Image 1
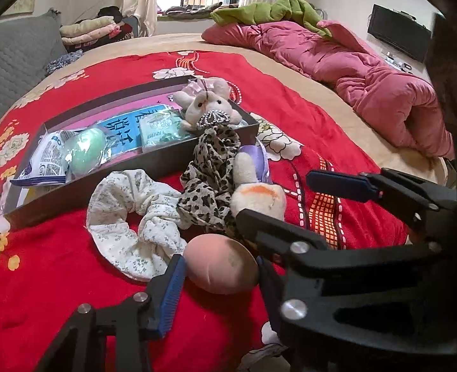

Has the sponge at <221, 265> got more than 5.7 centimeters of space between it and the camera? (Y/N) Y.
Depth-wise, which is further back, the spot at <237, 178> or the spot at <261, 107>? The spot at <261, 107>.
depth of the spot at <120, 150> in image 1 Around 20.6 centimeters.
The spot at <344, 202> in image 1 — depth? Around 17.9 centimeters.
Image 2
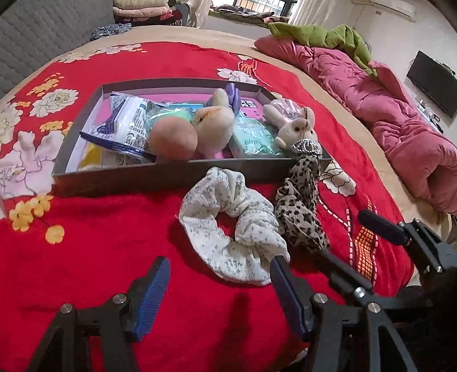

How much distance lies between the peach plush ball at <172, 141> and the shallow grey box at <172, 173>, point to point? Around 2.9 centimeters.
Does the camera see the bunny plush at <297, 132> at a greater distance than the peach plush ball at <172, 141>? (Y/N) Y.
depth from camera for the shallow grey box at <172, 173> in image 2 Around 15.8 centimeters.
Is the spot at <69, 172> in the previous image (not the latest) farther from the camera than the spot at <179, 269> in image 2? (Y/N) Y.
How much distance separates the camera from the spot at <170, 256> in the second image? Around 13.7 centimeters.
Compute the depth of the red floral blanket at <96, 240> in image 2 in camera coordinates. Around 12.4 centimeters.
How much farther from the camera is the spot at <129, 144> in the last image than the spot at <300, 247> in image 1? 8.1 centimeters.
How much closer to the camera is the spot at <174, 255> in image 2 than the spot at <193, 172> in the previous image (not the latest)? 2.1 centimeters.
